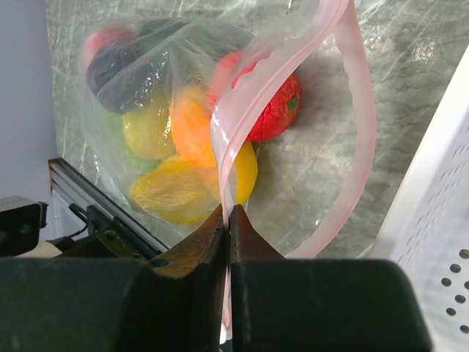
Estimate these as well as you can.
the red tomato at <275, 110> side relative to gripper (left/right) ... Right
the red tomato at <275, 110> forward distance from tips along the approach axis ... 7.8 cm
